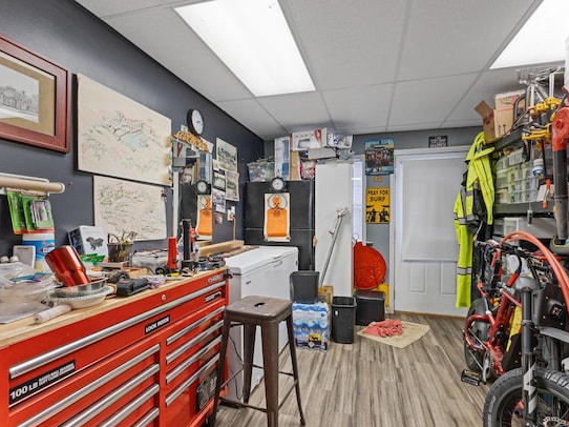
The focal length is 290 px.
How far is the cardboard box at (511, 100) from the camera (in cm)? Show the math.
Edge pixels: (494, 97), (524, 92)
Real size ≈ 27.1 cm
Size in the image = sqrt((524 - 494)^2 + (97 - 92)^2) = 30 px
Depth = focal length * real size / size in the image = 290 * 27.1 / 30 = 262.0 cm
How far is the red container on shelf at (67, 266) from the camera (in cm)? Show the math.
Edge pixels: (56, 247), (78, 285)
Real size ≈ 15.4 cm
Size in the image = sqrt((78 - 56)^2 + (285 - 247)^2) = 44 px
Depth = focal length * real size / size in the image = 290 * 15.4 / 44 = 101.5 cm
